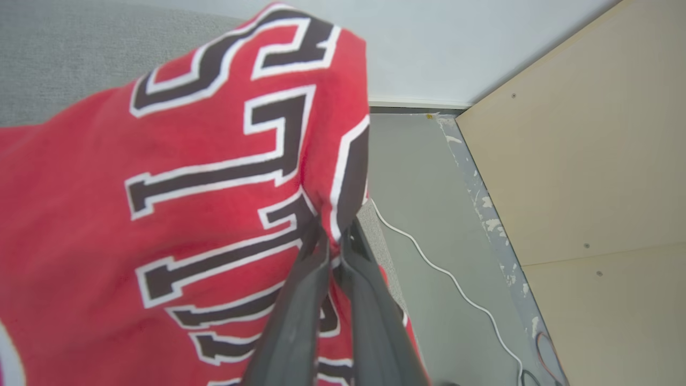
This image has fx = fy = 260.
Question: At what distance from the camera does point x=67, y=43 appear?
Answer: Roughly 18.0 cm from the viewpoint.

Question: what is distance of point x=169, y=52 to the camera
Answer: It's 21.8 cm away.

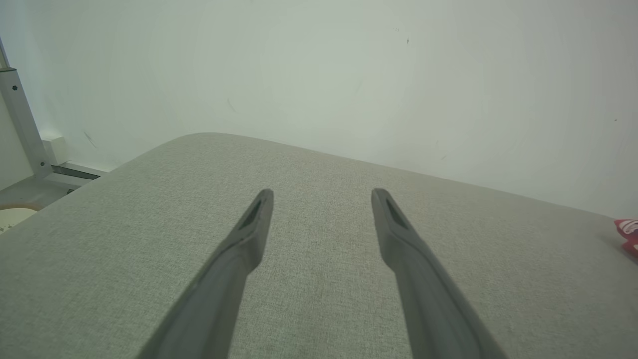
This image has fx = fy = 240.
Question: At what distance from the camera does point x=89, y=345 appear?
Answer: Roughly 15.6 cm from the viewpoint.

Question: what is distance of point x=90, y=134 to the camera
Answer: It's 66.9 cm away.

